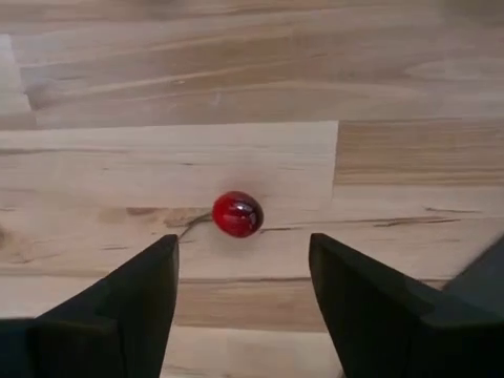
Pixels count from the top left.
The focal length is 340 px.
Q: narrower than 4.4 cm, the red fruit at <236, 209>? Reply YES or NO.
A: YES
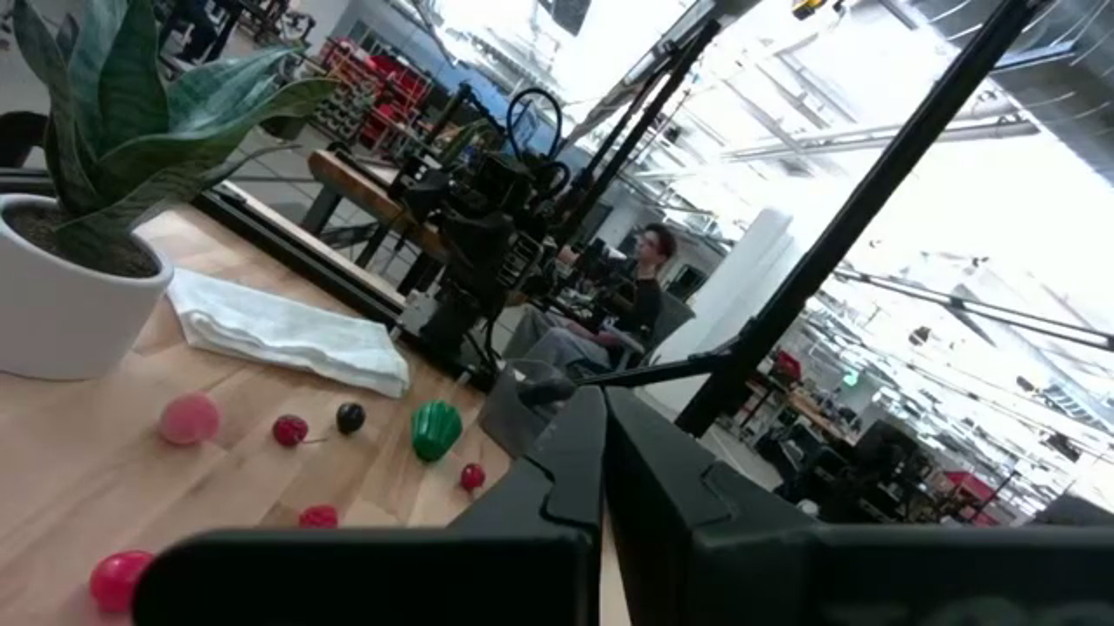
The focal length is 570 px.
Q: narrower than 10 cm, the green pepper? Reply YES or NO.
A: YES
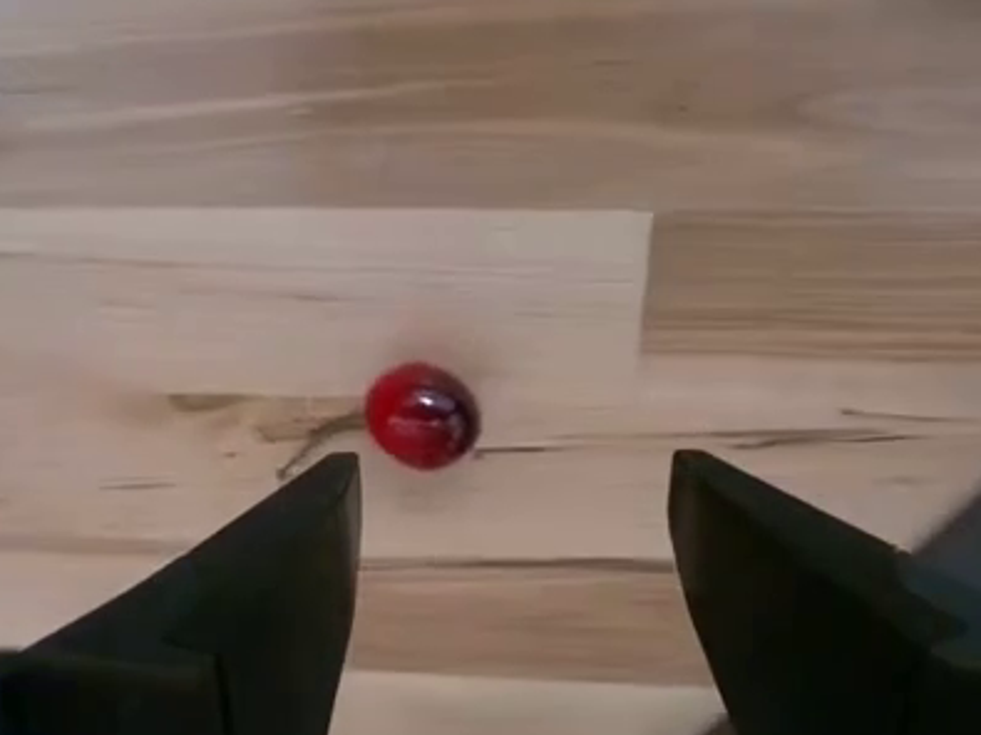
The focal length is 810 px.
Q: narrower than 1 cm, the red cherry? Reply YES or NO.
A: NO
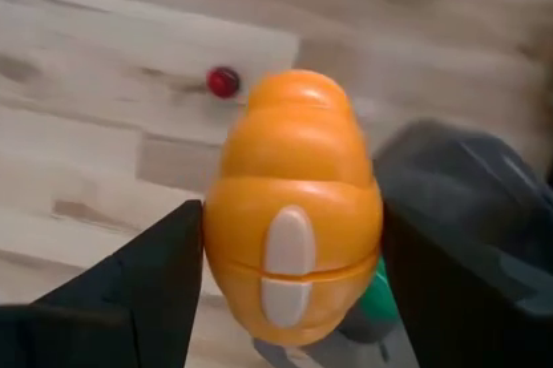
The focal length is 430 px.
Q: narrower than 2 cm, the orange toy fruit? Reply YES or NO.
A: NO
